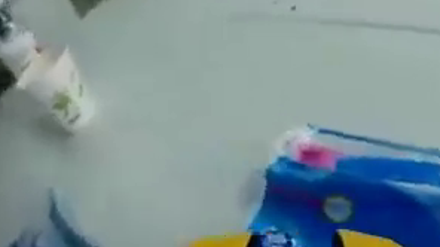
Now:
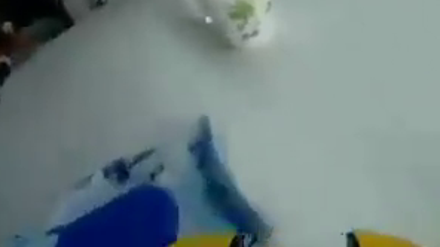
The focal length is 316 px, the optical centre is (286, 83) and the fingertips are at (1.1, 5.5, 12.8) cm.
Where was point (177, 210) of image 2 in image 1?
out of view
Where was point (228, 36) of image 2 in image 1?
[62, 124]
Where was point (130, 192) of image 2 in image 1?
out of view
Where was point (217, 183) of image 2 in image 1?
[70, 235]
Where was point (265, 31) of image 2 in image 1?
[86, 112]
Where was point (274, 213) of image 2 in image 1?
out of view
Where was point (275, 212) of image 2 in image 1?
[112, 246]
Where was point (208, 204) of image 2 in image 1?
out of view
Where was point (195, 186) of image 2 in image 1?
[58, 242]
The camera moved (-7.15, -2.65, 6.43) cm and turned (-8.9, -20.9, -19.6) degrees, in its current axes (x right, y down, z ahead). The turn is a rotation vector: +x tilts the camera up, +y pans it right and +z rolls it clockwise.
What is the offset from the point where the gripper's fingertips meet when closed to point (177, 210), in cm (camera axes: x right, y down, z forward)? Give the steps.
Same point in image 1: out of view, so can't triangulate
Depth by eye ≈ 17.5 cm
Right of the camera ≈ -6.7 cm
Down from the camera ≈ 7.8 cm
Offset = (right, down, depth) − fingertips = (-6.7, 7.8, 17.5) − (1.1, 5.5, 12.8) = (-7.8, 2.3, 4.7) cm
Would the fingertips close on that exact spot? no
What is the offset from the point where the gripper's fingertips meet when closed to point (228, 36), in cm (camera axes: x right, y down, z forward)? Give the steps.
Same point in image 1: (62, 124)
Lens distortion: too large to triangulate
Depth by eye ≈ 27.9 cm
Right of the camera = (x − centre x) × depth ÷ focal length = (228 − 286) × 27.9 ÷ 316 = -5.1 cm
Down from the camera = (y − centre y) × depth ÷ focal length = (36 − 83) × 27.9 ÷ 316 = -4.1 cm
Offset = (right, down, depth) − fingertips = (-5.1, -4.1, 27.9) − (1.1, 5.5, 12.8) = (-6.2, -9.6, 15.1) cm
Would the fingertips close on that exact spot? no
